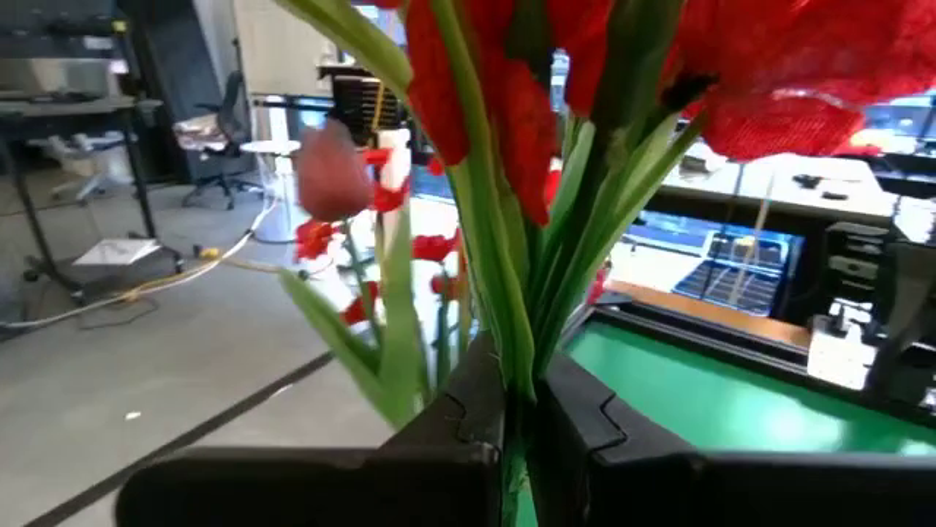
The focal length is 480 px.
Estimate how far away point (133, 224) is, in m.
3.048
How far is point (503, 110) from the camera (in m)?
0.073
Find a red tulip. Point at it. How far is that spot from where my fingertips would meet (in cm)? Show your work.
Where the fingertips would meet: pixel (516, 351), depth ≈ 11.0 cm
Red tulip: pixel (337, 192), depth ≈ 19.7 cm
Ahead = object depth − fingertip depth = 19.7 − 11.0 = 8.7 cm
Right of the fingertips ≈ -6.7 cm
Down from the fingertips ≈ -5.1 cm
Total distance = √(ahead² + right² + down²) = √(8.7² + (-6.7)² + (-5.1)²) = 12.1 cm
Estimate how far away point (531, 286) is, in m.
0.084
